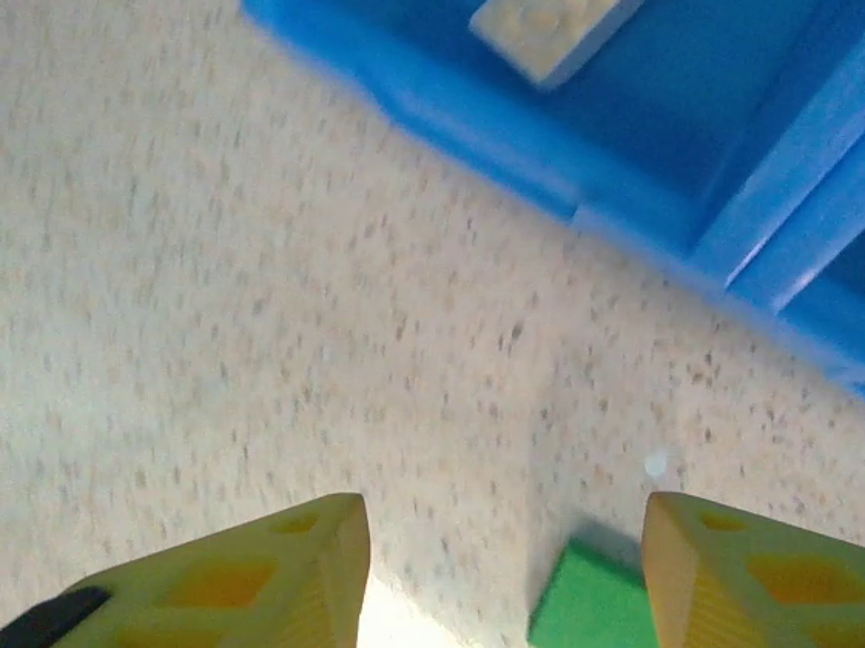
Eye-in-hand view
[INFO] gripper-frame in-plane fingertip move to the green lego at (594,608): right 3 centimetres, down 9 centimetres
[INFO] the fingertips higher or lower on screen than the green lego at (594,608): higher
